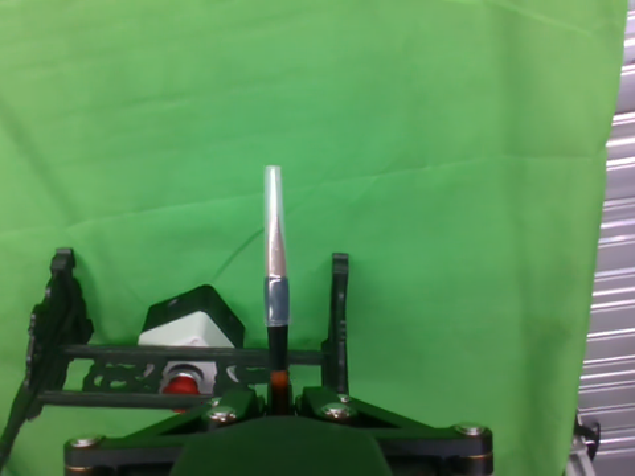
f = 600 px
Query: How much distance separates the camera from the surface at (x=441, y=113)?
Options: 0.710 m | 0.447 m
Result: 0.447 m
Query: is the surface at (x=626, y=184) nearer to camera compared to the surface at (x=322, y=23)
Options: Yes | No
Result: No
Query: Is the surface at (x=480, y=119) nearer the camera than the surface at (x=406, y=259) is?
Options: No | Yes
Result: Yes
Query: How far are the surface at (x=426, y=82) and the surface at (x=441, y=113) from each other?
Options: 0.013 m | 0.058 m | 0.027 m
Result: 0.027 m
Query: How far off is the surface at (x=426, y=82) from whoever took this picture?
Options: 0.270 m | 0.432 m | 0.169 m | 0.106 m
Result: 0.432 m
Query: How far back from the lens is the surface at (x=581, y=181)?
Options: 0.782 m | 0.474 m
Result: 0.474 m
